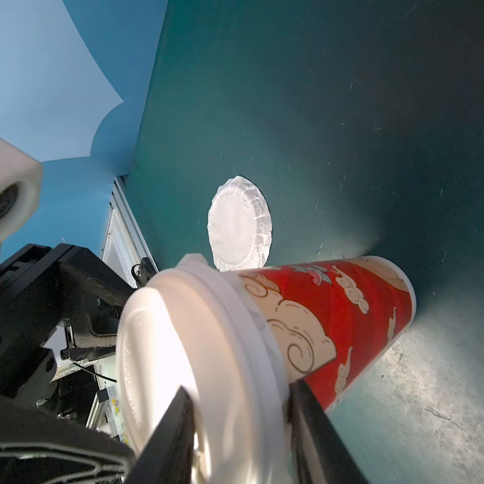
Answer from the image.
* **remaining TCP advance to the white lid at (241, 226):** 0.242 m
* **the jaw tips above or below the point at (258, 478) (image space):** above
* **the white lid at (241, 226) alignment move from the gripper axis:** right: 0.003 m, down: 0.046 m
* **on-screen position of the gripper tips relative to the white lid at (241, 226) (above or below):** below
